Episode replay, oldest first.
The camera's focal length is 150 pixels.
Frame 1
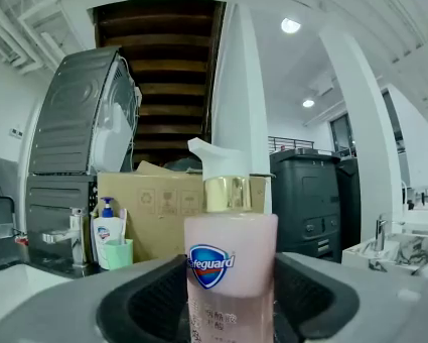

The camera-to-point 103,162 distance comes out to 71.5 cm.
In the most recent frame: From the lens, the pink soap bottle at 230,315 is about 8.4 cm away.
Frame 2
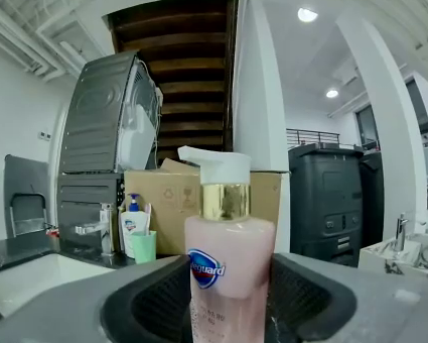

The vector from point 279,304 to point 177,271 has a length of 7.7 cm.
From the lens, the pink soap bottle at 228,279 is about 9.0 cm away.
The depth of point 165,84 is 174.3 cm.
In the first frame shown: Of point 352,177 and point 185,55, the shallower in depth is point 352,177.
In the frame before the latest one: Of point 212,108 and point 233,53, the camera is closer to point 233,53.
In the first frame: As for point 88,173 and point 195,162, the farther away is point 195,162.
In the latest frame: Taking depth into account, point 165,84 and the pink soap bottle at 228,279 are 211.2 cm apart.
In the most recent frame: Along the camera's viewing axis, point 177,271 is 9.1 cm out.
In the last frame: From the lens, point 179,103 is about 195.5 cm away.
